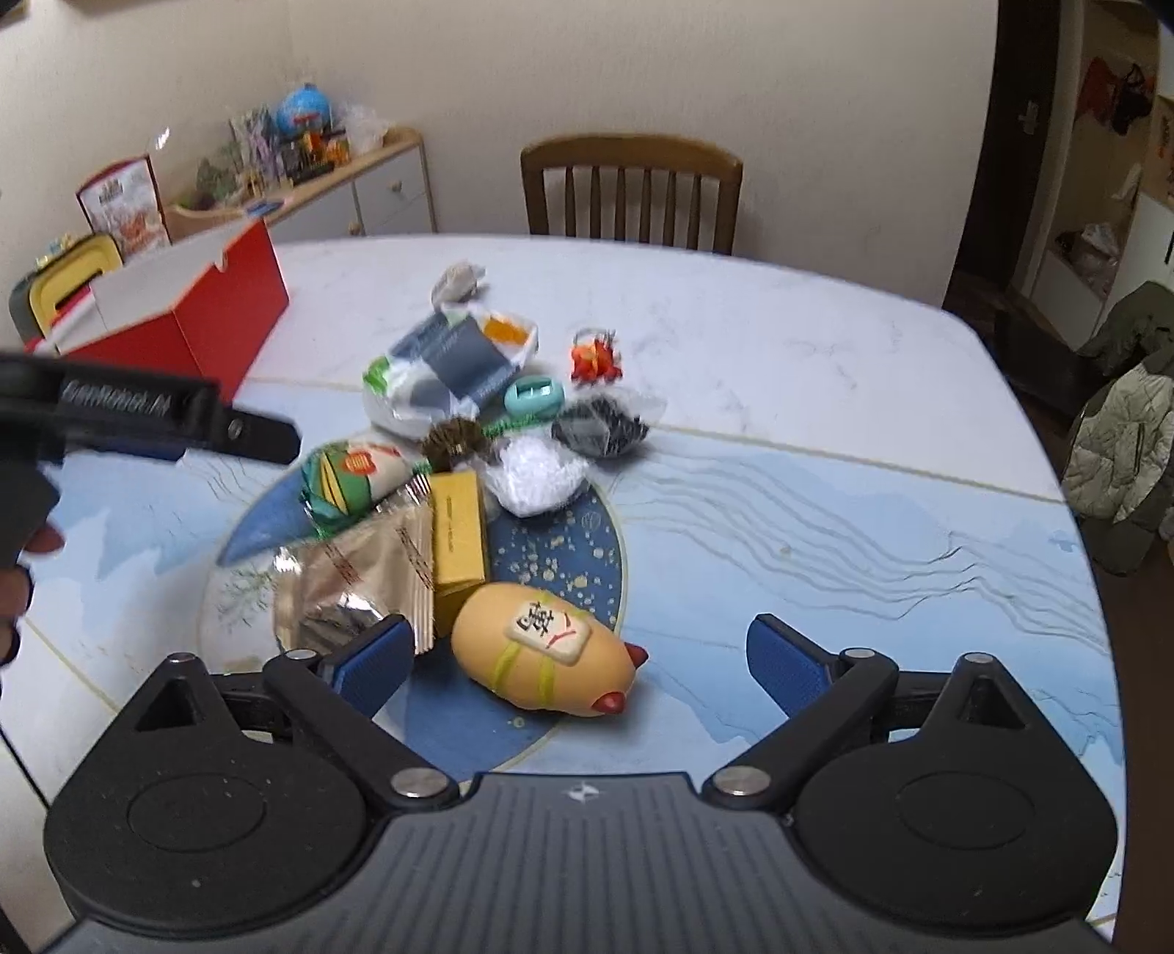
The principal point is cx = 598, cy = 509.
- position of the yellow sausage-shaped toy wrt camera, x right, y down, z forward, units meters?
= (-0.019, 0.060, 0.203)
